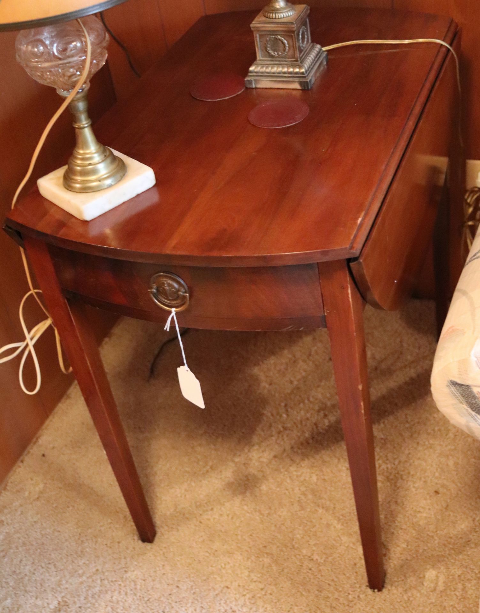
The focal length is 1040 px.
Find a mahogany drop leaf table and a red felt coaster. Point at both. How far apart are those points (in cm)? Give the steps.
Mahogany drop leaf table: at (263, 214), depth ≈ 139.7 cm
Red felt coaster: at (279, 113), depth ≈ 158.9 cm
Difference across the image ≈ 17.5 cm
Depth difference = 158.9 − 139.7 = 19.2 cm
Total distance = √(difference across the image² + depth difference²) = √(17.5² + 19.2²) = 26.0 cm
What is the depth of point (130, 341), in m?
2.306
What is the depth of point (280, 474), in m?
1.948
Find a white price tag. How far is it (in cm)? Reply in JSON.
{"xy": [186, 372], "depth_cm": 151.5}
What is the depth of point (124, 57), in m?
2.119
